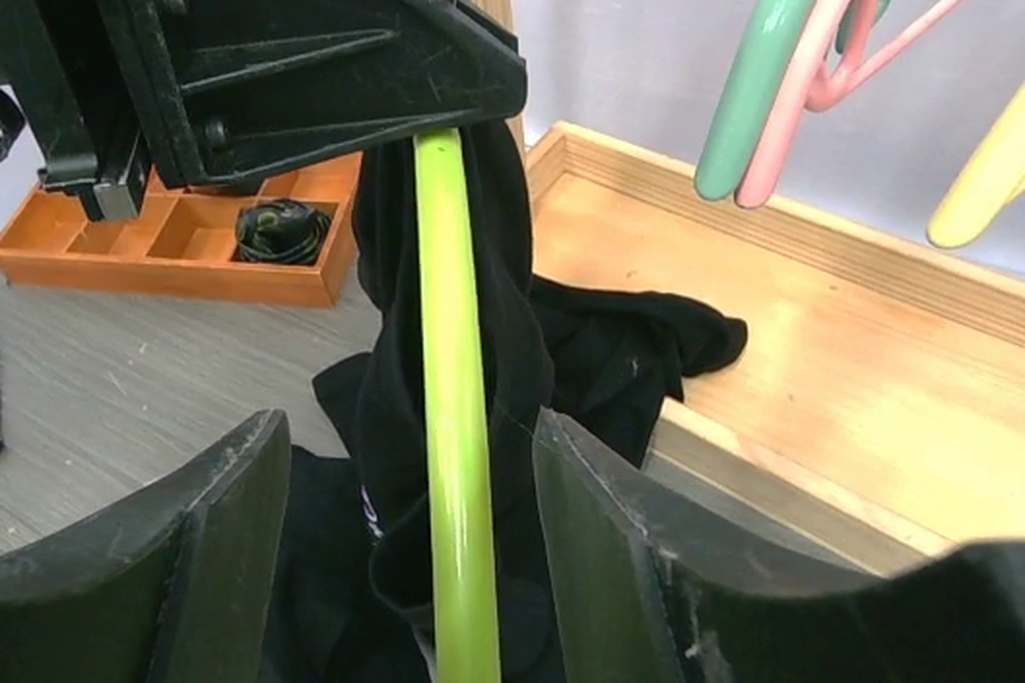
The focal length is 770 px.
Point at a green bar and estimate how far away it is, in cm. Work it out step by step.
Position in the image: (466, 625)
Edges: (429, 462), (487, 460)
Apparent size = √((487 - 429)² + (462 - 460)²) = 58 px
True size ≈ 1.1 cm
Distance = focal length · true size / apparent size = 770 · 1.1 / 58 = 14.6 cm
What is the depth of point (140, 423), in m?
0.636
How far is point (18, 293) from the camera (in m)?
0.757
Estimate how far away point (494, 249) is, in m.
0.228
